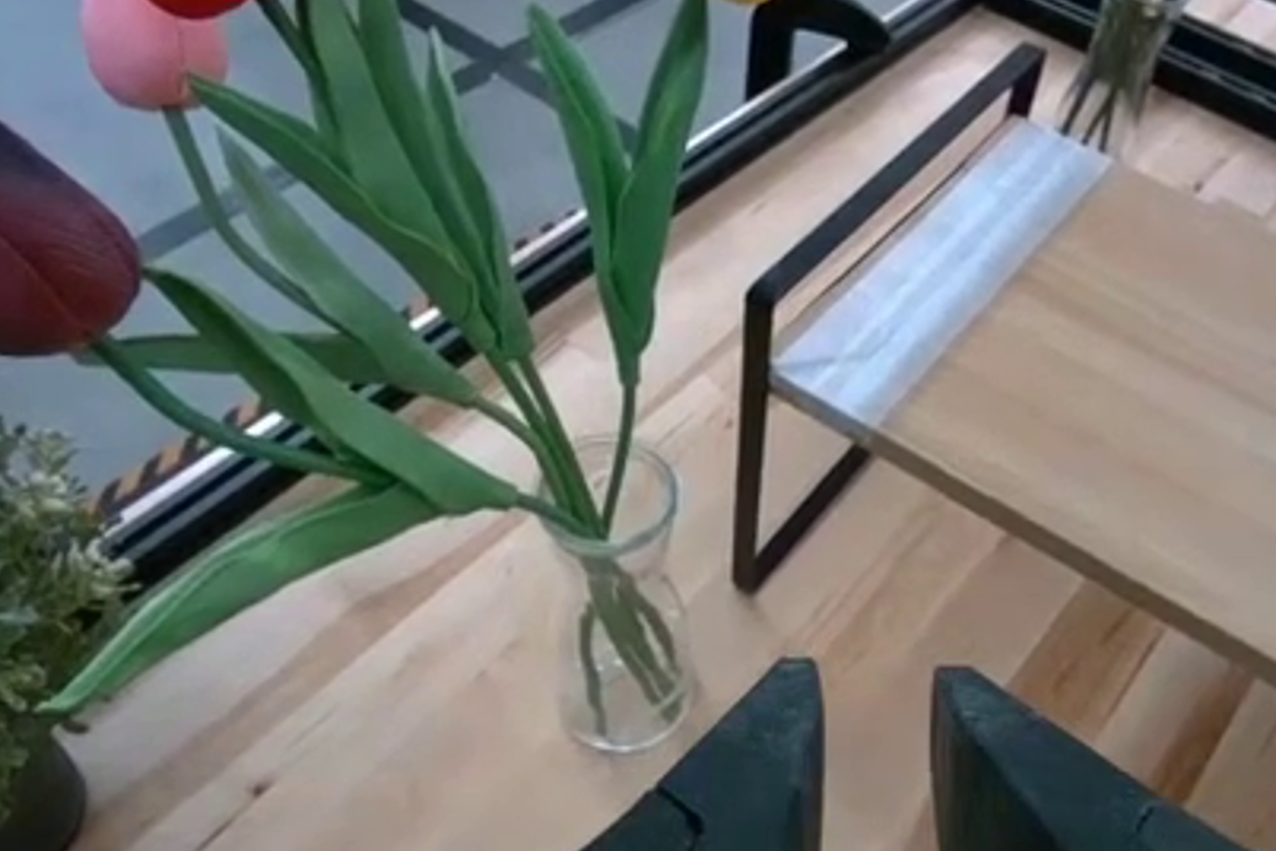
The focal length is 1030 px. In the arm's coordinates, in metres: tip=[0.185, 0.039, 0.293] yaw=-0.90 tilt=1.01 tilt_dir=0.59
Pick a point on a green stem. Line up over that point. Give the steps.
Green stem: at (303, 462)
Spot straight below the gripper: below the picture
Error right in the picture ≈ -0.115 m
Error up in the picture ≈ 0.111 m
Picture right, in the arm's axes = (cos(yaw), sin(yaw)) = (cos(-0.90), sin(-0.90)) = (0.622, -0.783)
Picture up, in the arm's axes = (-sin(yaw), cos(yaw)) = (0.783, 0.622)
Move = error right × picture right + error up × picture up = -0.115 × (0.622, -0.783) + 0.111 × (0.783, 0.622) = (0.015, 0.159) m
Target = tip + move = (0.185, 0.039) + (0.015, 0.159) = (0.200, 0.198) m
Length of the move = √(0.015² + 0.159²) = 0.160 m
Lined up before moving (within 0.02 m)? 0.160 ≥ 0.02, so no
